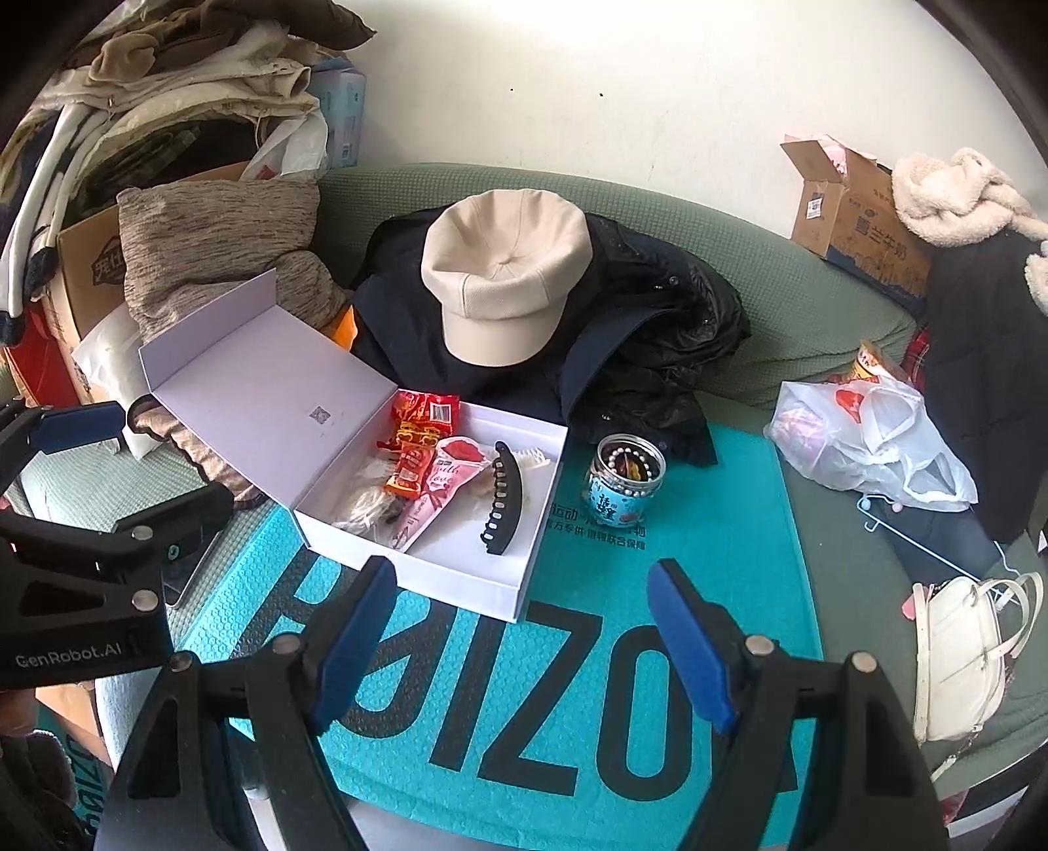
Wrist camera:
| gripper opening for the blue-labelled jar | 7.0 cm |
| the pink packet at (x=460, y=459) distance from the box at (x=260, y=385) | 23.7 cm |
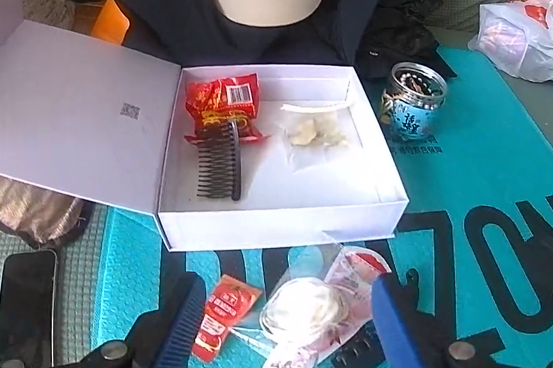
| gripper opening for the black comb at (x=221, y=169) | 5.0 cm |
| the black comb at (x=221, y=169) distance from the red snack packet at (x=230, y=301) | 16.1 cm |
